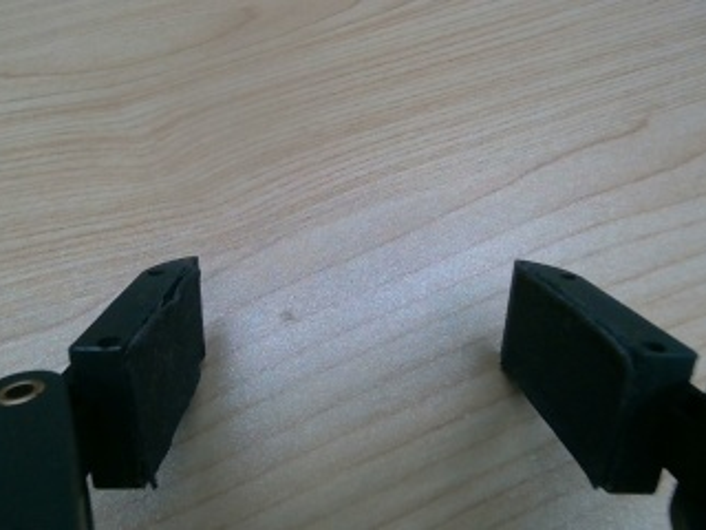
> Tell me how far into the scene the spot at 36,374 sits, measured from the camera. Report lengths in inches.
I'd say 2.3 in.
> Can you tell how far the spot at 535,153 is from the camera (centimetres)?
It's roughly 13.9 cm from the lens.
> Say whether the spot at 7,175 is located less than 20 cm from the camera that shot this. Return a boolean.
true
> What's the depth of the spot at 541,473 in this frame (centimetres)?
The camera is 9.5 cm from the spot at 541,473.
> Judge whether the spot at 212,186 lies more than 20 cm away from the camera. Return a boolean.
false
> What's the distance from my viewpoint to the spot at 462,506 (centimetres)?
The depth is 9.1 cm.
